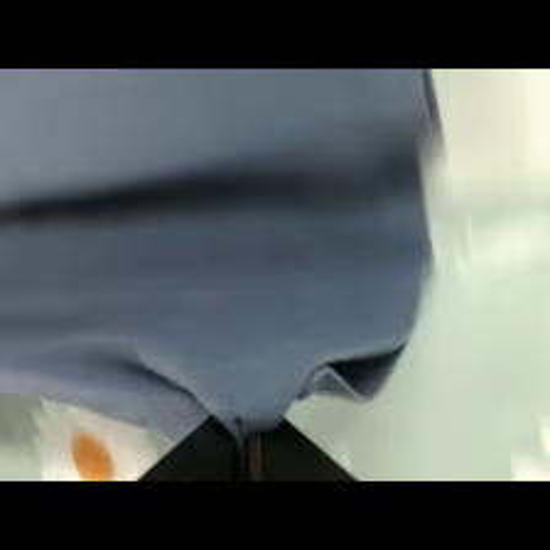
[INFO] the spot at pixel x=401, y=148 depth from viewpoint (metres): 0.235
[INFO] the spot at pixel x=371, y=271 depth (from camera) (metres): 0.255
[INFO] the spot at pixel x=492, y=160 to the spot at pixel x=514, y=352 dist (metres): 0.078
[INFO] measured depth of the spot at pixel x=514, y=352 (metres): 0.232
[INFO] depth order the spot at pixel x=222, y=445 vs the spot at pixel x=492, y=160 - farther: spot at pixel x=492, y=160
[INFO] 3D distance between the spot at pixel x=104, y=428 and the spot at pixel x=371, y=271 (metres): 0.217
[INFO] the spot at pixel x=531, y=406 or the spot at pixel x=104, y=428 nearer camera: spot at pixel x=531, y=406
